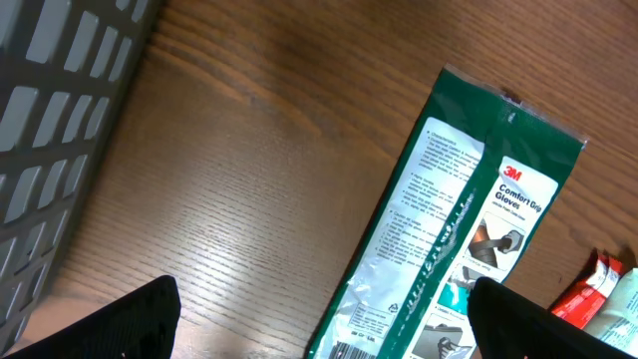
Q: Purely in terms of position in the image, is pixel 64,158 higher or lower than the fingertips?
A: Higher.
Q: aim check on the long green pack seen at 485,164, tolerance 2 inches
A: No.
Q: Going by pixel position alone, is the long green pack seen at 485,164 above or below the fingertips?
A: Above.
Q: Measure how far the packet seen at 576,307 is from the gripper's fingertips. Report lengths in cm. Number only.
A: 30.8
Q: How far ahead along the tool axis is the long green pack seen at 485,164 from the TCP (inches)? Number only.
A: 6.4
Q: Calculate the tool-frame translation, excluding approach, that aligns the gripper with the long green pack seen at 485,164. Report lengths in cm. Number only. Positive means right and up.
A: (12.9, -2.7)
